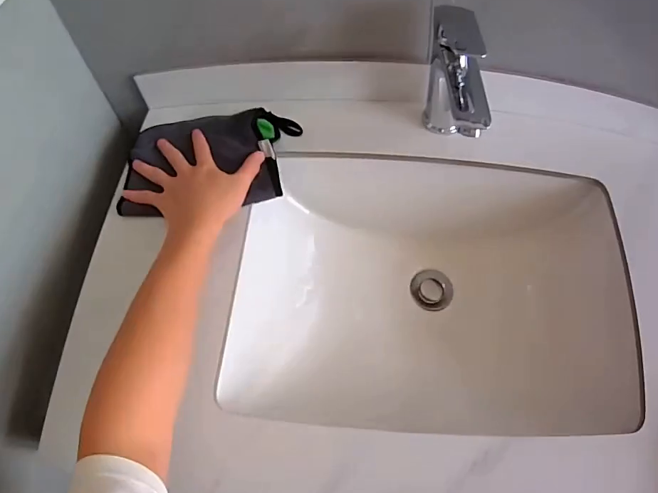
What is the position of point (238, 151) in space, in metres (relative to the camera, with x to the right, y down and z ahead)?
(-0.100, -0.110, 0.488)

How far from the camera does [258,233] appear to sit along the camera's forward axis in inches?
18.65

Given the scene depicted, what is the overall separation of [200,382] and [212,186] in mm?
201

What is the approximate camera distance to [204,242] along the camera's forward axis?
39.7cm

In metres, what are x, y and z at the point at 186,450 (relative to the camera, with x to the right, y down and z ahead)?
(-0.118, 0.177, 0.334)

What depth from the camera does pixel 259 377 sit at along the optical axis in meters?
0.40

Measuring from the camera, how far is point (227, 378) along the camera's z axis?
392mm

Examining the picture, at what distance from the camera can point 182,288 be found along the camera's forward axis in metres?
0.36

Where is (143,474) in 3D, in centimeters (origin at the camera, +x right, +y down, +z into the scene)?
(-11.5, 14.7, 23.5)

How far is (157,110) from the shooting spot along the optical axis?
552mm

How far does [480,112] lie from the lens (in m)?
0.37

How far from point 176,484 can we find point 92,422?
0.346ft

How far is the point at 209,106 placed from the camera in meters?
0.54

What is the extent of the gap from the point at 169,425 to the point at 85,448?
0.233 feet

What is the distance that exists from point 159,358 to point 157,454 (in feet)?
0.26

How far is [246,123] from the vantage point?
0.51m

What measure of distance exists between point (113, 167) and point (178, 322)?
0.921 ft
